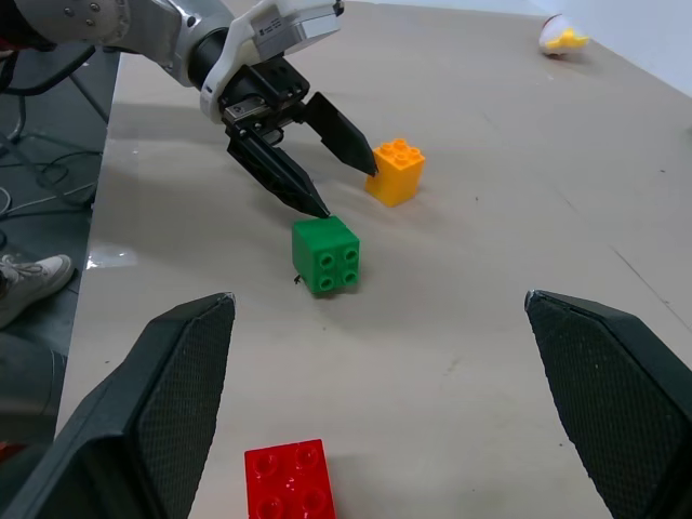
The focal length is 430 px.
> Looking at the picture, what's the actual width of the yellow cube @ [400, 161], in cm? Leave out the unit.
3.3
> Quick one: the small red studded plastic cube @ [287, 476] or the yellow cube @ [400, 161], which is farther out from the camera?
yellow cube
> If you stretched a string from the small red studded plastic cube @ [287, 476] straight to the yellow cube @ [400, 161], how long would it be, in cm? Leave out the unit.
22.3
